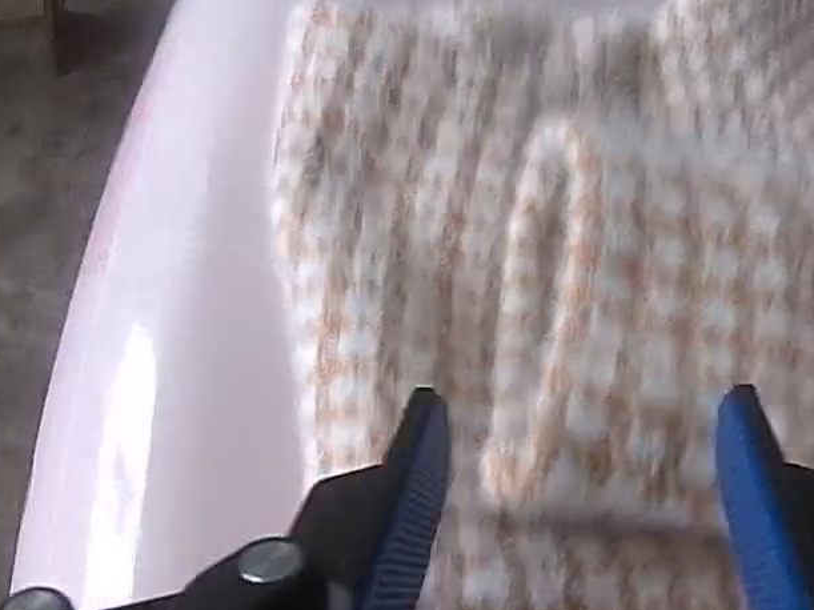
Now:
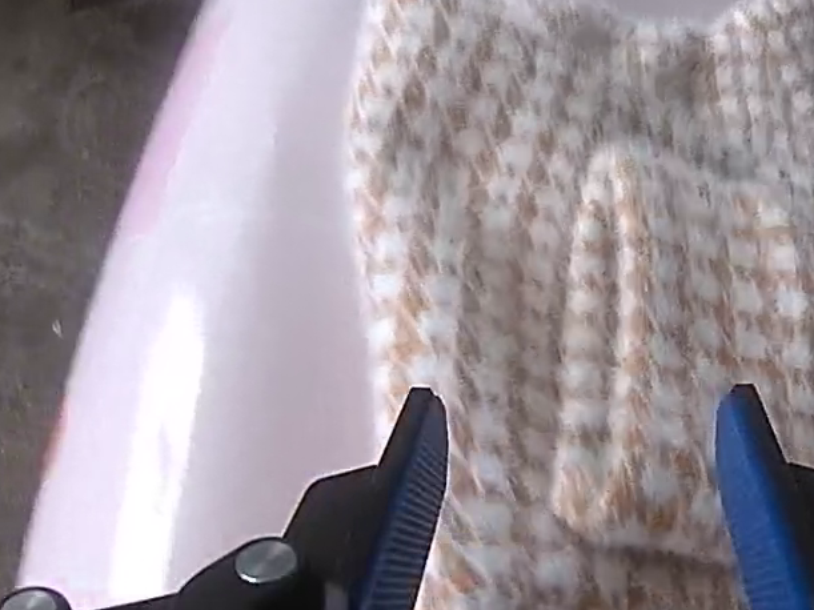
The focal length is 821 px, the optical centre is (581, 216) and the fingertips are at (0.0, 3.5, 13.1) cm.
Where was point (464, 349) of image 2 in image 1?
[385, 367]
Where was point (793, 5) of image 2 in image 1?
out of view
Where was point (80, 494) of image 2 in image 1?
[55, 522]
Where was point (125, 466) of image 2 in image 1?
[93, 493]
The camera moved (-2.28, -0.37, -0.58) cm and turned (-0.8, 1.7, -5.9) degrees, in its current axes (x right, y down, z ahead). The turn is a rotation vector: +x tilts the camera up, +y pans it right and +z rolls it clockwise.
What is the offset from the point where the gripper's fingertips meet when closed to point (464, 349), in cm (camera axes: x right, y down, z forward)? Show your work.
In image 1: (385, 367)
Lens distortion: small
With the camera's turn undone = (385, 367) rotated by (0.8, -1.7, 5.9) degrees = (346, 334)
Disparity in x = 346 − 464 = -118 px
Pixels from centre = 346 − 581 = -235 px
Depth = (focal length × move right − pixels from centre × move ahead) / disparity = (821 × (-2.28) − (-235) × (-0.58)) / (-118) = (-1871.88 − 136.3) / (-118) = -2008.18 / (-118) = 17.0 cm
Right of the camera = (x − centre x) × depth / focal length = (464 − 581) × 17.0 / 821 = -2.4 cm
Down from the camera = (y − centre y) × depth / focal length = (349 − 216) × 17.0 / 821 = 2.8 cm
From the fingertips = (right, down, depth) − fingertips = (-2.4, 2.8, 17.0) − (0.0, 3.5, 13.1) = (-2.4, -0.7, 3.9) cm
Between the fingers? no
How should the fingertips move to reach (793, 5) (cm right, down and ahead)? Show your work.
In image 1: out of view, so can't triangulate
Estimated depth ≈ 30.0 cm
Right of the camera ≈ 8.1 cm
Down from the camera ≈ -8.1 cm
From the fingertips = (right, down, depth) − fingertips = (8.1, -8.1, 30.0) − (0.0, 3.5, 13.1) = (8.1, -11.6, 16.9) cm
Between the fingers? no
